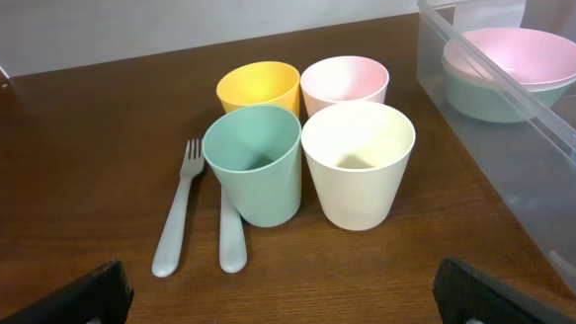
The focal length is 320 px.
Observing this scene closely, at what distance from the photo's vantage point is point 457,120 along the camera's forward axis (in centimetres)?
32.3

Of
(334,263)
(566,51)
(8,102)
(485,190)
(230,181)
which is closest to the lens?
(230,181)

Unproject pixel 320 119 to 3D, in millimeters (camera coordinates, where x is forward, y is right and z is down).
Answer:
(248, 25, -33)

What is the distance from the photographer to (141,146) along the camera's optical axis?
15.63 inches

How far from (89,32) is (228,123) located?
0.488 meters

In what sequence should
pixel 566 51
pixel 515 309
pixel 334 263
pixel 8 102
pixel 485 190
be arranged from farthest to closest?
pixel 8 102, pixel 566 51, pixel 485 190, pixel 334 263, pixel 515 309

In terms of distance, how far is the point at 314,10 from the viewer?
1.842ft

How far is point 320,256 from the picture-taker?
0.254 metres

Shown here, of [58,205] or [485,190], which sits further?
[58,205]

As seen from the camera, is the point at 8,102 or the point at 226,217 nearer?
the point at 226,217

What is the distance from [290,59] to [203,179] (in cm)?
26.3

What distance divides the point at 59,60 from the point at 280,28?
429 millimetres

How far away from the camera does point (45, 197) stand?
354 mm

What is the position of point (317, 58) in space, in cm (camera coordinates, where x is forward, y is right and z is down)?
(49.5, 4.6, -15.9)

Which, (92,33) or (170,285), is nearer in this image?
(170,285)

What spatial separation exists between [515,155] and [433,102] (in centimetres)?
15.2

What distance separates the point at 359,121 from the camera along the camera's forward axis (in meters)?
0.257

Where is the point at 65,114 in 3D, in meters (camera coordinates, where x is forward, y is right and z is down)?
(0.489, -0.343, -0.074)

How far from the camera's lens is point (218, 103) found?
44.4 cm

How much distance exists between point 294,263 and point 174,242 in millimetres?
106

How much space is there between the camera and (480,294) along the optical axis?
0.075 metres

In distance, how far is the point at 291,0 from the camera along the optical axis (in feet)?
1.805

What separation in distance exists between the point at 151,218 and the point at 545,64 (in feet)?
1.425
